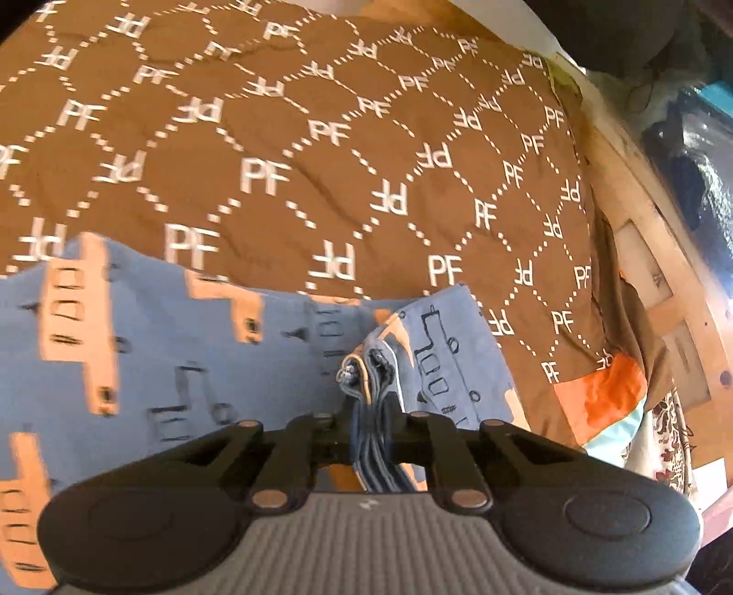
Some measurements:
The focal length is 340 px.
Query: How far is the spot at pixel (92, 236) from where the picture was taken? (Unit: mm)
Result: It's 134 millimeters away.
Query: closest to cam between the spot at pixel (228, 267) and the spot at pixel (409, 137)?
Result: the spot at pixel (228, 267)
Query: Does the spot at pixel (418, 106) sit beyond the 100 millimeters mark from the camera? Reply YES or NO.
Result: YES
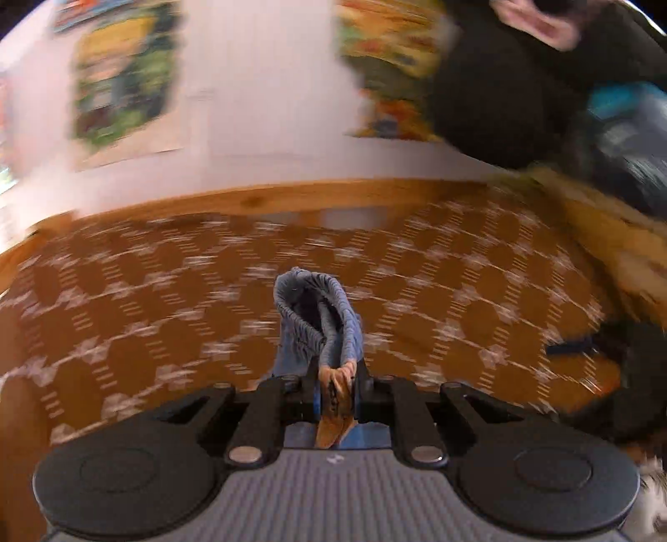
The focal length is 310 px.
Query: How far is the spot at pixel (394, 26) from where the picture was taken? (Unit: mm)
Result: It's 491 millimeters away.
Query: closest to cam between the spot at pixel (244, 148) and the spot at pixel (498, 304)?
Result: the spot at pixel (498, 304)
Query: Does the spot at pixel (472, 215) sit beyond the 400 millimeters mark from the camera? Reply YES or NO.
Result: YES
